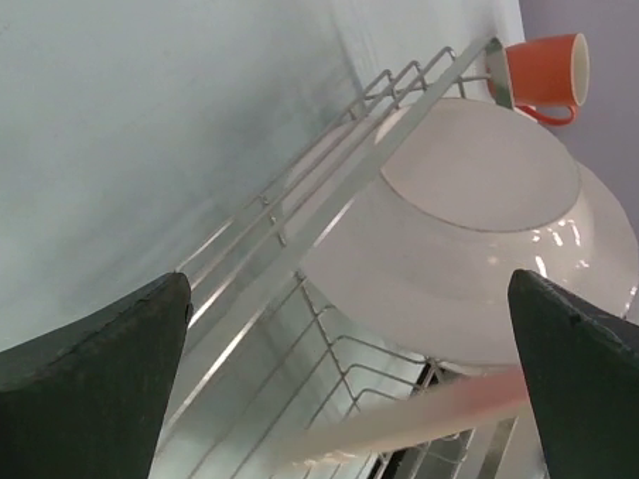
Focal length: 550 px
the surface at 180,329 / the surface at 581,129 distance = 86.8 cm
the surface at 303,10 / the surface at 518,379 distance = 27.4 cm
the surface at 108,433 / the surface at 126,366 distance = 1.3 cm
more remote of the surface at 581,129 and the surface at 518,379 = The surface at 581,129
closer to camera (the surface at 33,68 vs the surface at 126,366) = The surface at 126,366
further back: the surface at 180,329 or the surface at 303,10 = The surface at 303,10
